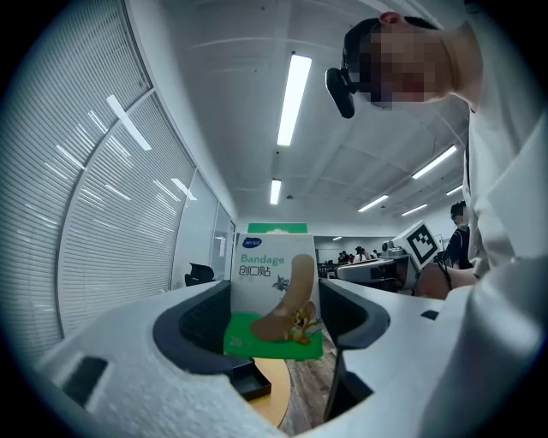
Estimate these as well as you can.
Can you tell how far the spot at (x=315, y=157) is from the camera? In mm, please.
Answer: roughly 3160 millimeters
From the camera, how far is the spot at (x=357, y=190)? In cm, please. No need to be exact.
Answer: roughly 435 centimeters
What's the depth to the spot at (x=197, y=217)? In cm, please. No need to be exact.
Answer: roughly 178 centimeters
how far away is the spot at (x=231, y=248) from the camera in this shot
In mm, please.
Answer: roughly 4290 millimeters
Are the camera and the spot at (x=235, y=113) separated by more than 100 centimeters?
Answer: yes
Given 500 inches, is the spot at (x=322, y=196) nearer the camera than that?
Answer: yes
